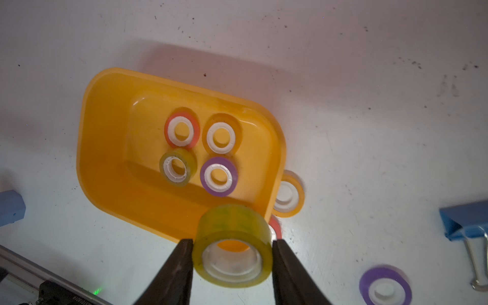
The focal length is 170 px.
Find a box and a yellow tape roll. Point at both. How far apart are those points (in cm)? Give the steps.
Box: at (105, 147), depth ≈ 26.5 cm
Yellow tape roll: at (229, 224), depth ≈ 8.6 cm
Gap across the image ≈ 20.4 cm
Depth gap = 26.5 - 8.6 = 17.9 cm
Distance = sqrt(gap across the image^2 + depth gap^2) = sqrt(20.4^2 + 17.9^2) = 27.1 cm
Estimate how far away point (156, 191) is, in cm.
27.1
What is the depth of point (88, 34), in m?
0.266
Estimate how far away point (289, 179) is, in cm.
22.7
